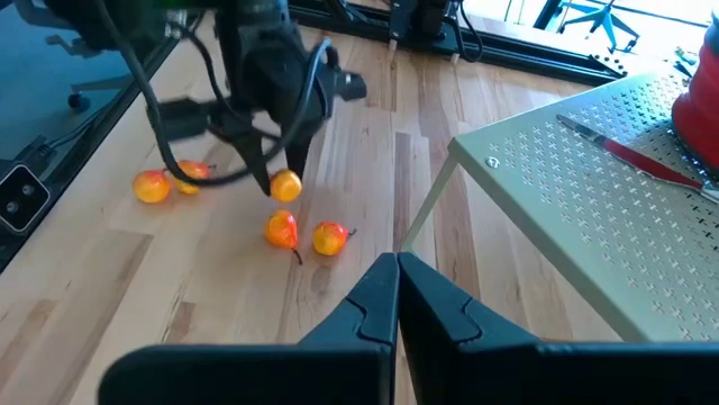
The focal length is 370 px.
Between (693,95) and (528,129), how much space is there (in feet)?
0.442

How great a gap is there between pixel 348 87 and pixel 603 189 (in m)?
0.214

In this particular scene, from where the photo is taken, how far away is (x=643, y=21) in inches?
115.31

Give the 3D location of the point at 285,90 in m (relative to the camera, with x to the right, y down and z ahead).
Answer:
(-0.056, -0.077, 0.252)

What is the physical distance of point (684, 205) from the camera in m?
0.249

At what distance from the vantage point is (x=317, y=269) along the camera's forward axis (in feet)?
1.101

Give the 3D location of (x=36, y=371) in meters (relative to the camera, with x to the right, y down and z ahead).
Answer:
(-0.229, 0.117, 0.250)

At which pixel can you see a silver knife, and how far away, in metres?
(629,152), 0.268 metres

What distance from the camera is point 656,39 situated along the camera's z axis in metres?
2.975

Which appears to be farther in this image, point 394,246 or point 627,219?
point 394,246

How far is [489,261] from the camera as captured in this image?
0.377 m

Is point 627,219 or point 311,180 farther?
point 311,180

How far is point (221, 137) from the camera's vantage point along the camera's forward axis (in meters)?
0.286

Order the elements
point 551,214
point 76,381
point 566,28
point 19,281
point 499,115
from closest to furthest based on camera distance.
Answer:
point 551,214
point 76,381
point 19,281
point 499,115
point 566,28

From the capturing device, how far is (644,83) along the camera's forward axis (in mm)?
348

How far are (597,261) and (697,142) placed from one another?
159 millimetres

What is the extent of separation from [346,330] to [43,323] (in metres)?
0.322

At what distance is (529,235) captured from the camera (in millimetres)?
217
